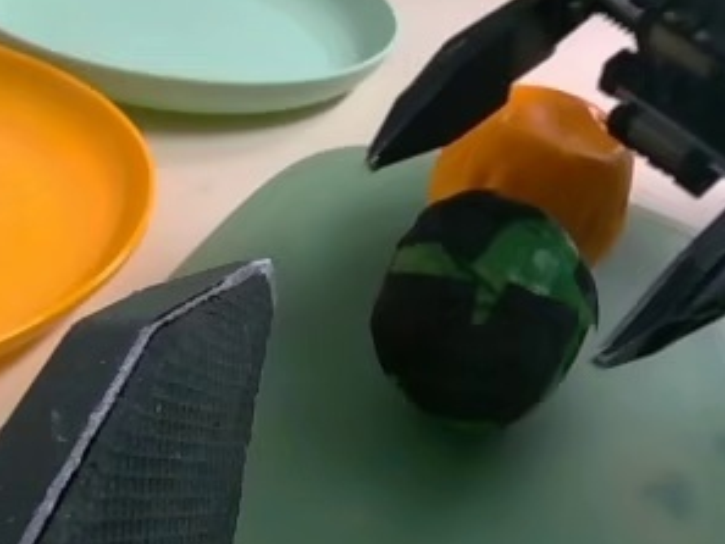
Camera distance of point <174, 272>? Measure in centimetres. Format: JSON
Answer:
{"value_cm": 29.8}
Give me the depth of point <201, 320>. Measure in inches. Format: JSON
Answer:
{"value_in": 3.3}
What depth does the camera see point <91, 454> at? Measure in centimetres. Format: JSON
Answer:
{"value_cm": 6.7}
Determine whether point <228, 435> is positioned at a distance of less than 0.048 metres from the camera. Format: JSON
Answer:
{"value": false}
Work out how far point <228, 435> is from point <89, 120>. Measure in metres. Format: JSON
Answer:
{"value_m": 0.268}
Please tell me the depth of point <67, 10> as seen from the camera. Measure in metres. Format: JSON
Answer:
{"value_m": 0.433}
